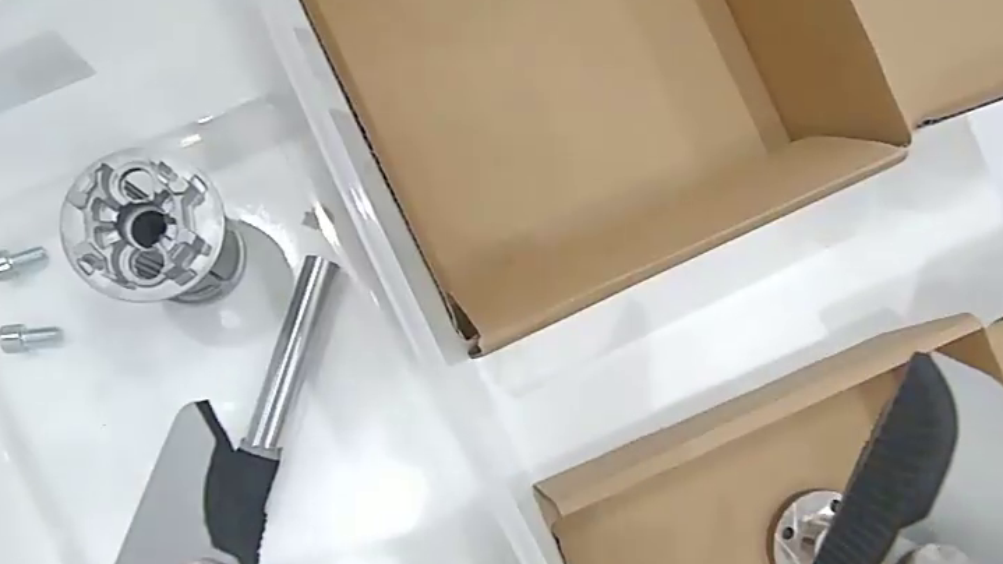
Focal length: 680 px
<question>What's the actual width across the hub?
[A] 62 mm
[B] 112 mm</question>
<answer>[A] 62 mm</answer>
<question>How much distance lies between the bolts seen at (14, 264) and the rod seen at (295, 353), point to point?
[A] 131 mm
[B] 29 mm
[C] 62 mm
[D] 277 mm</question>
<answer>[A] 131 mm</answer>
